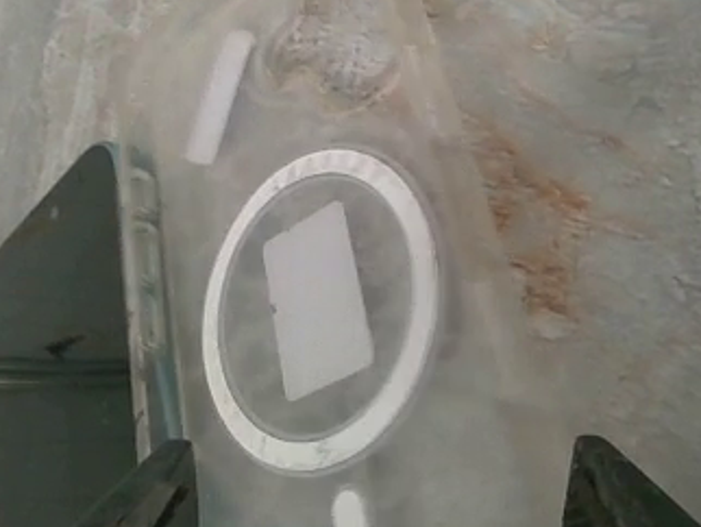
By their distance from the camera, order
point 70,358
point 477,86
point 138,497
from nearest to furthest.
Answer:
1. point 138,497
2. point 477,86
3. point 70,358

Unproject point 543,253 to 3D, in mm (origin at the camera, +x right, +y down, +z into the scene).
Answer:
(28, -2, 124)

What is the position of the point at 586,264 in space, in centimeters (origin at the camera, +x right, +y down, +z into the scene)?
(3.3, 0.0, 11.8)

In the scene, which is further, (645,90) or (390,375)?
(390,375)

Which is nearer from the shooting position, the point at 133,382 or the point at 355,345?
the point at 355,345

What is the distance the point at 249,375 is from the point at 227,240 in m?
0.029

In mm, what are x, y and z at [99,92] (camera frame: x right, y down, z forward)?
(-68, -46, 227)

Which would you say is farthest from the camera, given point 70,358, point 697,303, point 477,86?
point 70,358

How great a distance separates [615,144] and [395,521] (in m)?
0.066

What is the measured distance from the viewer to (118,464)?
0.573ft

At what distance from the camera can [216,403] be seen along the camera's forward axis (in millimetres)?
170

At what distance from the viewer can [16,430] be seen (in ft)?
0.682

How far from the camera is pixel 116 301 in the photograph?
0.185 metres

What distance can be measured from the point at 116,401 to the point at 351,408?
59mm

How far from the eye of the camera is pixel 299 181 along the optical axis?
0.536 feet

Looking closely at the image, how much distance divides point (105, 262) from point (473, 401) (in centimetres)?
9.7

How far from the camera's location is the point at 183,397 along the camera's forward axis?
179 mm

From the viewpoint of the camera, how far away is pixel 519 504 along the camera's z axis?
0.121m

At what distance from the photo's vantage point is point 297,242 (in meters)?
0.161

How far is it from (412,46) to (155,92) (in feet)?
0.273

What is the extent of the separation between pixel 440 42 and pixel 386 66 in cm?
1.2

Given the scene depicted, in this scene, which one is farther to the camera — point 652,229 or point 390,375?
point 390,375

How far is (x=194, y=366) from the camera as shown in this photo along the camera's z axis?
0.179 meters
